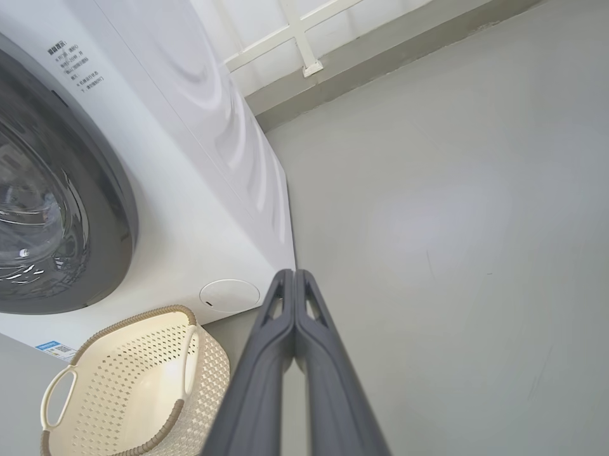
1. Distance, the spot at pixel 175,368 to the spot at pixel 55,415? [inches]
Looks like 7.9 inches.
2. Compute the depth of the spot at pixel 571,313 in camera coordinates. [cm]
I'd say 37.7 centimetres.
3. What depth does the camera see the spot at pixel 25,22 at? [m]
Somewhere near 0.244 metres.
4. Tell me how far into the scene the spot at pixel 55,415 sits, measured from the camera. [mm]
Looks like 479 millimetres.
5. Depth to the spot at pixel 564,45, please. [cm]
About 69.9 centimetres from the camera.
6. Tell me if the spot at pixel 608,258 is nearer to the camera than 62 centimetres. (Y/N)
Y
